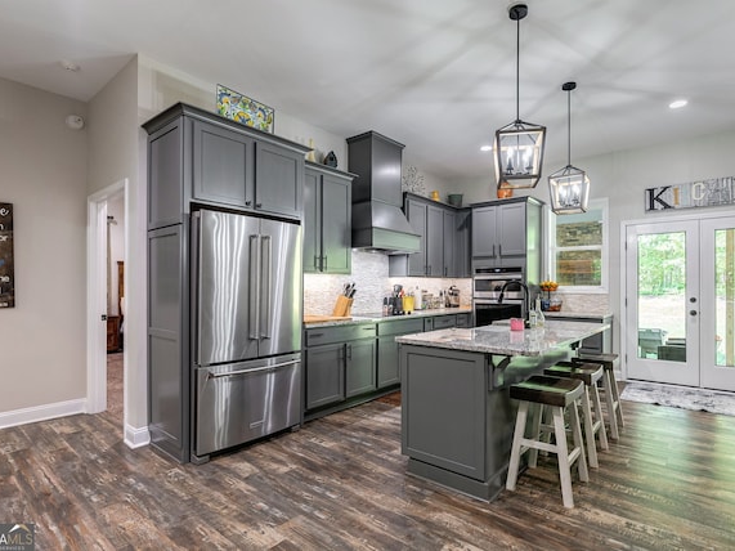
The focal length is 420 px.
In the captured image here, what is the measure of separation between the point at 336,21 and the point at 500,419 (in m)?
2.90

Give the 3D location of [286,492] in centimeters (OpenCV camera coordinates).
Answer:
(-51, 137, 264)

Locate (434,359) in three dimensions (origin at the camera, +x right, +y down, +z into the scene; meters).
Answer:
(0.44, 0.55, 2.75)

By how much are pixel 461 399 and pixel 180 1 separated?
3.11 m

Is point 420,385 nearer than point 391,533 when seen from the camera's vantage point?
No

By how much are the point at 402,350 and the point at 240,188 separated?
1829mm

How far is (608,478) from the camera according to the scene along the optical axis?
2831 mm

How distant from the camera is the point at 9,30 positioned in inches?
117

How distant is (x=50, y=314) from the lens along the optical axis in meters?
4.03

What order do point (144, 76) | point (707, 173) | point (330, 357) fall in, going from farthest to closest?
point (707, 173)
point (330, 357)
point (144, 76)

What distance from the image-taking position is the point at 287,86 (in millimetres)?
3877

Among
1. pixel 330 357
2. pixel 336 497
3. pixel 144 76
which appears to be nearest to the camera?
pixel 336 497

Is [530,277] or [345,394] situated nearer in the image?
[345,394]

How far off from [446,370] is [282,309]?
155cm

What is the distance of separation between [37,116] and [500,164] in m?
4.25

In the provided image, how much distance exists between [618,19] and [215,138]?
9.80 ft

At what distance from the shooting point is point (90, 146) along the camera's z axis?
4.16 meters

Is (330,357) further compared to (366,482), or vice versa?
(330,357)

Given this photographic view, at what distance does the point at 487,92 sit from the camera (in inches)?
156

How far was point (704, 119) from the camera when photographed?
468 cm

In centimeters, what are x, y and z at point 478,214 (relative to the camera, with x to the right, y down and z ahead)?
(170, -94, 643)

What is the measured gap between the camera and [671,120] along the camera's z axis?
4702 millimetres

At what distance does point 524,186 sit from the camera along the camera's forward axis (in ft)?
8.68
